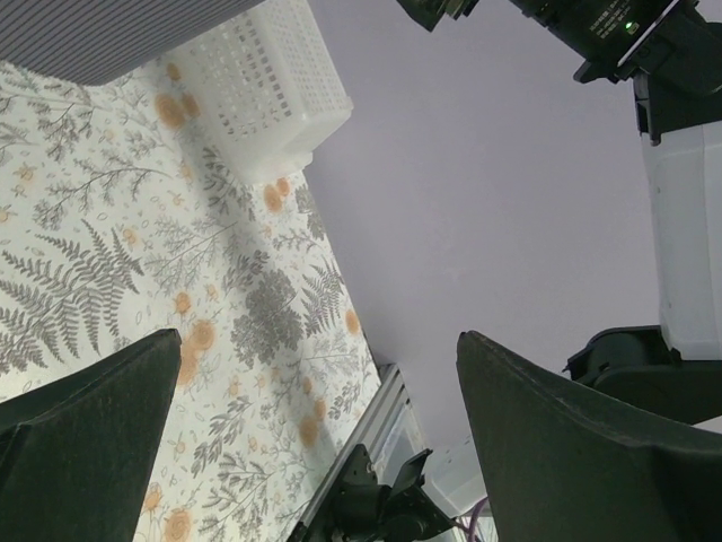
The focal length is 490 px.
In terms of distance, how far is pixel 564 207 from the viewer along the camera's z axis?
0.714m

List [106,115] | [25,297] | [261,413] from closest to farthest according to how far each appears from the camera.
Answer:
[25,297] → [106,115] → [261,413]

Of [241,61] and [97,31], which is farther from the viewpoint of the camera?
[241,61]

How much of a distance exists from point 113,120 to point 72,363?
0.228 metres

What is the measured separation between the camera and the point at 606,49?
1.191 ft

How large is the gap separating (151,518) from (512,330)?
0.601 m

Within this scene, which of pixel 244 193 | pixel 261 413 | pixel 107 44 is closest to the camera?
pixel 107 44

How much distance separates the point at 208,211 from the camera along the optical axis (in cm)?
52.6

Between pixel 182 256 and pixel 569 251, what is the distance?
0.548m

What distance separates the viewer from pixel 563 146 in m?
0.689

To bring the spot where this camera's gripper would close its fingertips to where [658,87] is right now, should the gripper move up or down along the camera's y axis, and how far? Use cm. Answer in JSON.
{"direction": "up", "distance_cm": 15.4}

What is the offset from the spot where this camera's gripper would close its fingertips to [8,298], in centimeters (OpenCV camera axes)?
(-23.1, -0.1, 16.6)

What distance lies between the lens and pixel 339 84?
679 millimetres

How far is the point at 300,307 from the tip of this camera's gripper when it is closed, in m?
0.504

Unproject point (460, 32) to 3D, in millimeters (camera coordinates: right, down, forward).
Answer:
(137, -330, 682)

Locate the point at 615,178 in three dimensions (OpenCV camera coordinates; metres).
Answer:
(0.345, -0.125, 0.683)

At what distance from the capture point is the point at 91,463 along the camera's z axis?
90mm

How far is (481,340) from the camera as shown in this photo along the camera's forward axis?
133 millimetres

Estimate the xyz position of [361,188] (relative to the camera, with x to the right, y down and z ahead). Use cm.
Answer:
(-0.1, -13.5, 79.5)

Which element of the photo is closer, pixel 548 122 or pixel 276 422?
pixel 276 422

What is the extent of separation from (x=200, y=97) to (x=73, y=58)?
0.180 meters

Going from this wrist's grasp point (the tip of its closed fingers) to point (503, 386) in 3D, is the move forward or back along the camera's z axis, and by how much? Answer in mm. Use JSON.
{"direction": "back", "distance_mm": 35}

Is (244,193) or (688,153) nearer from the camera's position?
(688,153)

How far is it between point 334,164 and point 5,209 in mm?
529

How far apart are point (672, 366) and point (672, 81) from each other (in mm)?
214

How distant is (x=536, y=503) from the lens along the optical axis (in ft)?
0.317

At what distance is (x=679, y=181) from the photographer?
37.4cm
